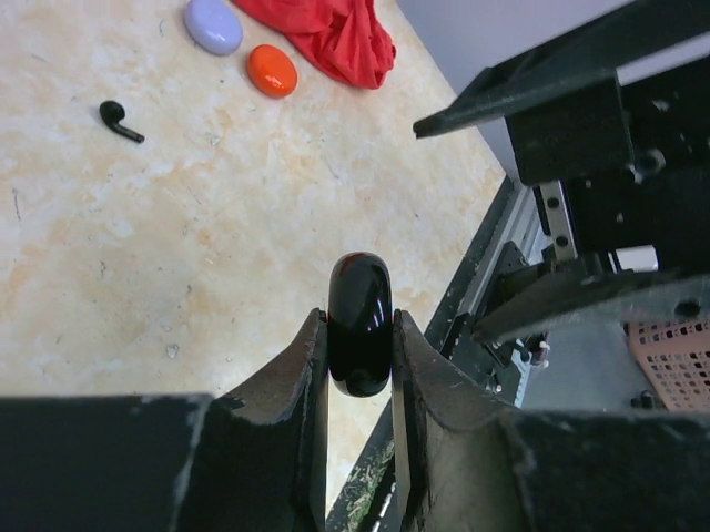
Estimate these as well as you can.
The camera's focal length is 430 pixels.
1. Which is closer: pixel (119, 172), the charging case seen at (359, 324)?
The charging case seen at (359, 324)
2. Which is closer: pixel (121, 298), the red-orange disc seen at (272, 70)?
Pixel (121, 298)
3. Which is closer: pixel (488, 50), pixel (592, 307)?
Pixel (592, 307)
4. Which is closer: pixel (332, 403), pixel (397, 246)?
Pixel (332, 403)
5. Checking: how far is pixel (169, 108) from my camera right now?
327 mm
